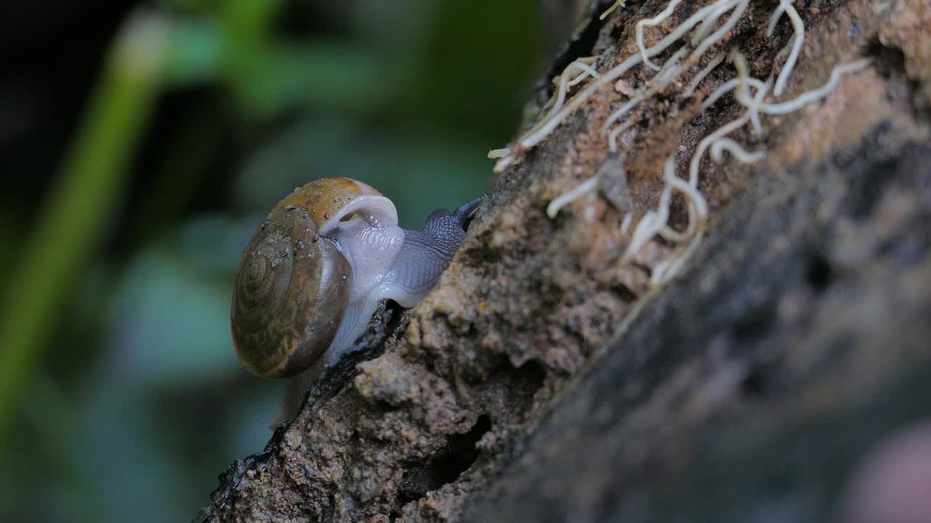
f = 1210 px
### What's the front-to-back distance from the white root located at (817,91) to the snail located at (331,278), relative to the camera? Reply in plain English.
1.1 inches.

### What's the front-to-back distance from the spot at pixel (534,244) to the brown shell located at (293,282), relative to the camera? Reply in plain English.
0.8 inches.

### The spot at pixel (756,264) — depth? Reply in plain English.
Somewhere near 3.1 inches.

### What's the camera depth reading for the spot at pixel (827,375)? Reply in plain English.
About 2.8 inches.

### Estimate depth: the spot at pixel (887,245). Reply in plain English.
Looks like 2.9 inches.

